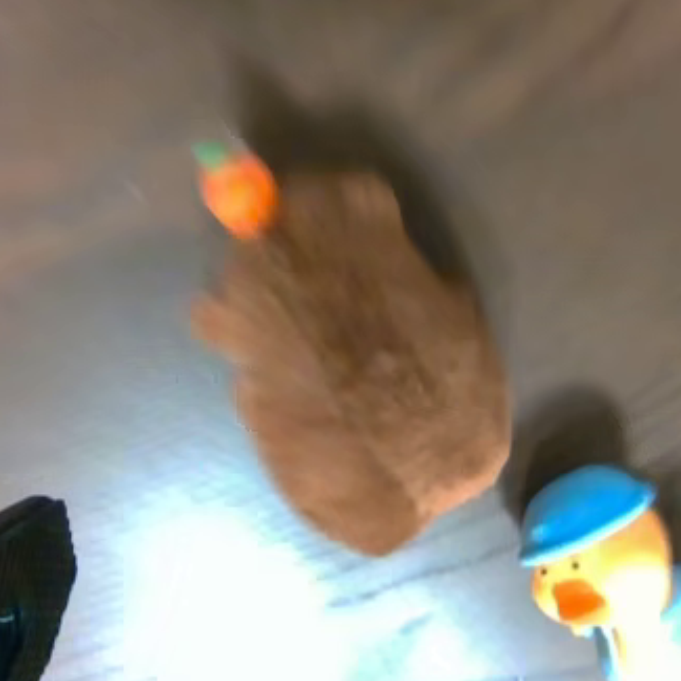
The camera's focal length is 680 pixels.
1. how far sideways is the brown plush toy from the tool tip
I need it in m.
Left: 0.009 m.
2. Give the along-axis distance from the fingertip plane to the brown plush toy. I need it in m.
Around 0.084 m.
